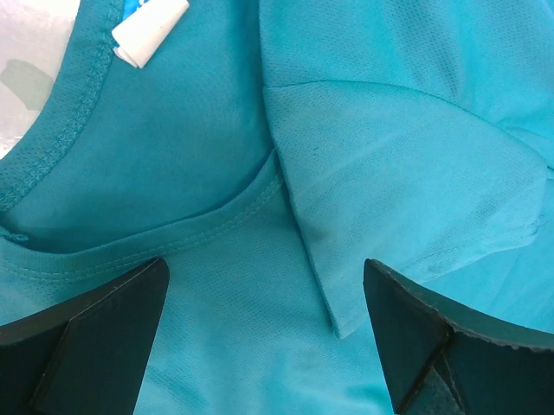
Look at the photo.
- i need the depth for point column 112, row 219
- 5.3 in.
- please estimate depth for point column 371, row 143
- 5.9 in.
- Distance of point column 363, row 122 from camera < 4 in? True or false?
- False.
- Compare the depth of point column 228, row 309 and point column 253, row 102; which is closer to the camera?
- Point column 253, row 102.
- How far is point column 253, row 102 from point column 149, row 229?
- 2.7 in.
